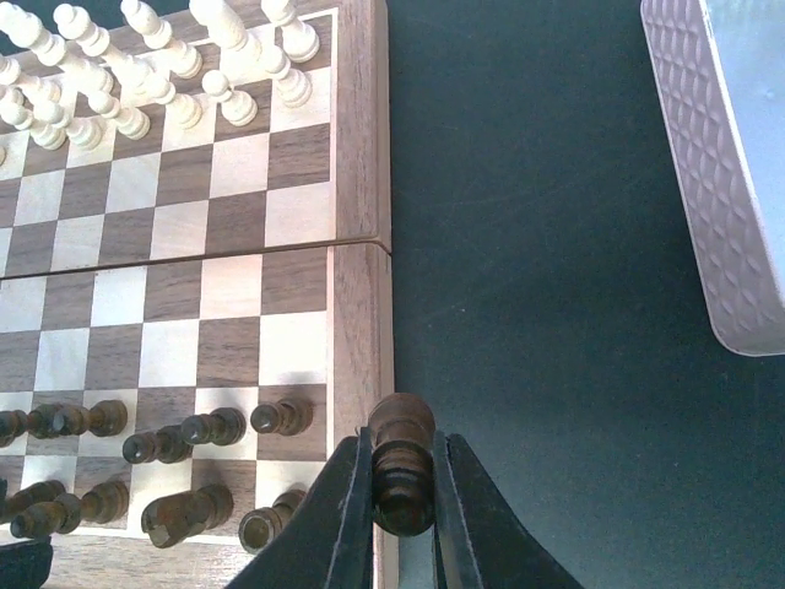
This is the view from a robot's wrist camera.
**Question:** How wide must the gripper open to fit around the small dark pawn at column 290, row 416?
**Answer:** Approximately 0.5in.

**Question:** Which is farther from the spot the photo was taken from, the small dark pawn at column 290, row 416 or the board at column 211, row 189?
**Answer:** The board.

